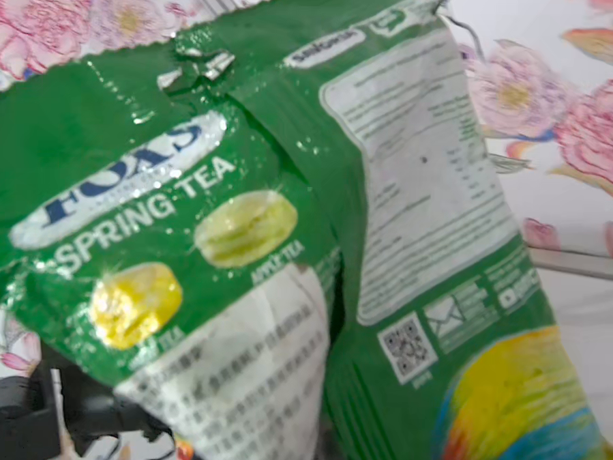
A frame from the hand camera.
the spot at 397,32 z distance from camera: 11.3 cm.
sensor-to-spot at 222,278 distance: 8.2 cm.
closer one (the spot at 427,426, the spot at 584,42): The spot at 427,426.
